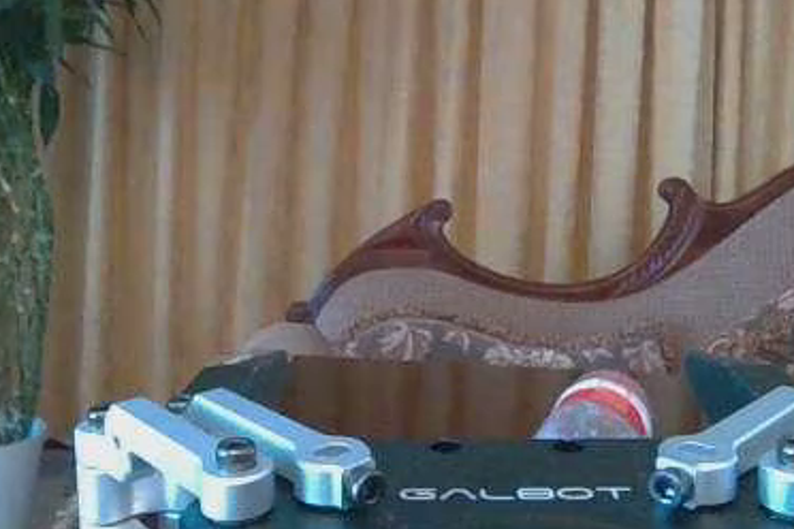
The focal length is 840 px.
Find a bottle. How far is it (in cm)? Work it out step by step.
Pixel: (605, 406)
Endpoints: (553, 405), (647, 405)
Apparent size = 647 - 553 = 94 px
Actual size: about 6.1 cm
Depth = focal length * actual size / apparent size = 840 * 6.1 / 94 = 54.5 cm
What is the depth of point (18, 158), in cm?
189.3
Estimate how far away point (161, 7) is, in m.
2.49
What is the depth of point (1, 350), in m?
1.98
